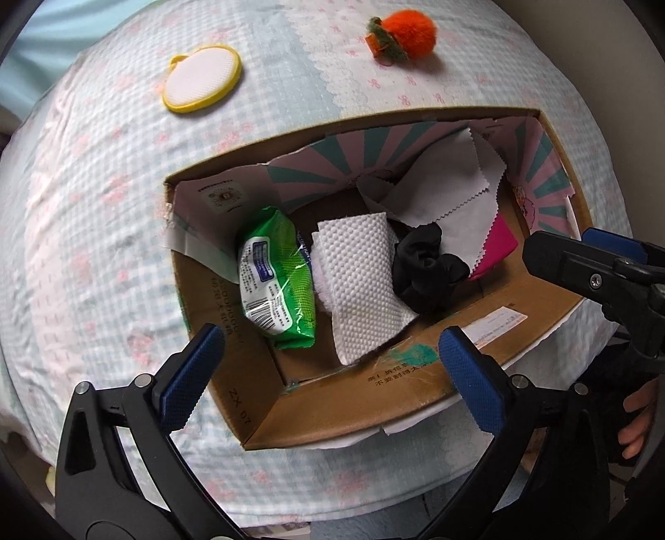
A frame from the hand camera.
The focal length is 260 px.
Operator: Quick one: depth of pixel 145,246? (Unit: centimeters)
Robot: Roughly 21.7 cm.
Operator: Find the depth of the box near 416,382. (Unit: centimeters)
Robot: It's 13.7 cm away.
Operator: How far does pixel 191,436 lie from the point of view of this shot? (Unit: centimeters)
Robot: Estimated at 19.5 cm.
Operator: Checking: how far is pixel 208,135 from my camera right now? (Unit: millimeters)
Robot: Close to 232 mm.
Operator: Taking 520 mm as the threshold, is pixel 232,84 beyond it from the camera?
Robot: no
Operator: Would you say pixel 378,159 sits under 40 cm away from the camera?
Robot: yes
